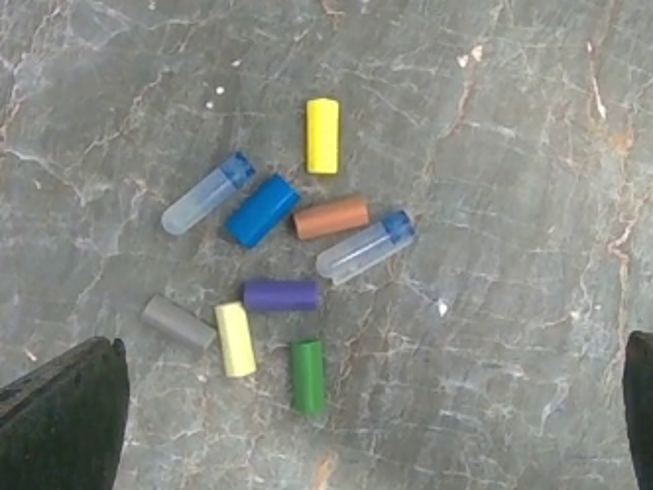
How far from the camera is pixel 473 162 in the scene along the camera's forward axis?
36.4 centimetres

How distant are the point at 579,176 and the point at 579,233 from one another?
2.5 cm

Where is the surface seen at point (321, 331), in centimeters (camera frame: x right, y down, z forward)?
(-0.2, 3.7, 36.5)

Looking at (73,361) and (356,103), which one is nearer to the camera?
(73,361)

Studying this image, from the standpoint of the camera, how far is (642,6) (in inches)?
14.28

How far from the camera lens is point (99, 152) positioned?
362mm

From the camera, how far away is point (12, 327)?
0.364 meters

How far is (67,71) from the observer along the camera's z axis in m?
0.361

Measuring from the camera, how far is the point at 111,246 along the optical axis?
0.363m

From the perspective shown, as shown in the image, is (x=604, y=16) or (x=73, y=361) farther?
(x=604, y=16)

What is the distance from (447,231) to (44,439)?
268 millimetres

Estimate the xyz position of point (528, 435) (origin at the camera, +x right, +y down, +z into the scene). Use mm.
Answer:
(89, 84, 368)

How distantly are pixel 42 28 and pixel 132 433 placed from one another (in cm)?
17.4

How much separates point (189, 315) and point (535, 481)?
0.547 feet

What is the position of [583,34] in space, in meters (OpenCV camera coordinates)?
(0.112, -0.091, 0.363)

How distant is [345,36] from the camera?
36.2 centimetres

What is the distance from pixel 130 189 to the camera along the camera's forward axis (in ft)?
1.190

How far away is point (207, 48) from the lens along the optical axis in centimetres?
36.1

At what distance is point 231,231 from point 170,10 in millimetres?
96

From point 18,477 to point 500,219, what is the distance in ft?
0.935
